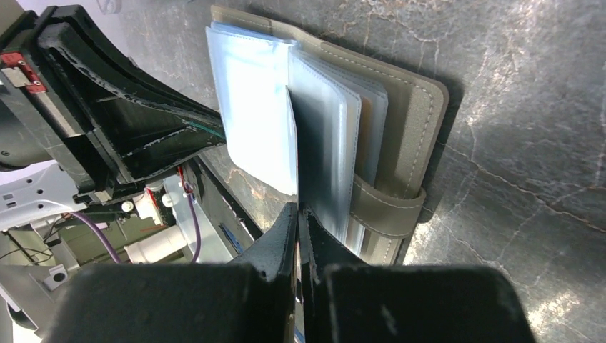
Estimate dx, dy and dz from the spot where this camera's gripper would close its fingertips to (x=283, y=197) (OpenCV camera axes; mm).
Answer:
(-13, 2, 87)

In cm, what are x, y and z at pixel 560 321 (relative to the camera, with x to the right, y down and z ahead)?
(8.0, 4.6, 9.5)

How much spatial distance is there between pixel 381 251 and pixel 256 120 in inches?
3.82

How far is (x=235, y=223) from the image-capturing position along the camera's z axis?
38.4 centimetres

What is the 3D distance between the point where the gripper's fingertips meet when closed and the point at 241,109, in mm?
72

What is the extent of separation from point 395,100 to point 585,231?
6.5cm

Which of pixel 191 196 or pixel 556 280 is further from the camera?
pixel 191 196

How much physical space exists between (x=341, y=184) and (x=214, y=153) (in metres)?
0.26

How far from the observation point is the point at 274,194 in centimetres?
24.8

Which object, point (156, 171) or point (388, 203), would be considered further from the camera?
point (156, 171)

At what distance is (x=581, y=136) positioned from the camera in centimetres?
7.5

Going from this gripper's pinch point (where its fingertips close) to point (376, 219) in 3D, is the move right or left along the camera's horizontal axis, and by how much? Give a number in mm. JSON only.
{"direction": "right", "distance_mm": 31}

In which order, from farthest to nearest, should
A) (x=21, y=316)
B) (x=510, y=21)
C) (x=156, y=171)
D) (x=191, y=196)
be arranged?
(x=21, y=316) > (x=191, y=196) > (x=156, y=171) > (x=510, y=21)

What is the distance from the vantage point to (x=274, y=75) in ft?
0.51

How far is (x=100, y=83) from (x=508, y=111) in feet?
0.62

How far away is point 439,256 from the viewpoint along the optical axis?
126 mm

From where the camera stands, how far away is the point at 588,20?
0.07 meters

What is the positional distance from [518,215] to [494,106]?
1.35 inches

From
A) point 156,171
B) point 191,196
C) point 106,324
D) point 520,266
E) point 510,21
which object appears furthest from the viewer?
point 191,196

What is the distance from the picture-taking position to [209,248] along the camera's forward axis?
2.009 ft

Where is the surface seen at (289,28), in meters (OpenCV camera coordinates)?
(-0.006, -0.069, 0.147)

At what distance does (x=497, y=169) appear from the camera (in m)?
0.09

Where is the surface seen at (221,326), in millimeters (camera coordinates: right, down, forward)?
(-8, 15, 30)

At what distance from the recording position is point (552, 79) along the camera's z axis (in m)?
0.07

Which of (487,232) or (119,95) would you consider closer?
(487,232)

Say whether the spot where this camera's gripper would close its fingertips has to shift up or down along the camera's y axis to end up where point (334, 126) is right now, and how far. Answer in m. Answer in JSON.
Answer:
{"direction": "up", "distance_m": 0.035}

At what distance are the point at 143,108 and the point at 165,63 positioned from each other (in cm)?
23.1
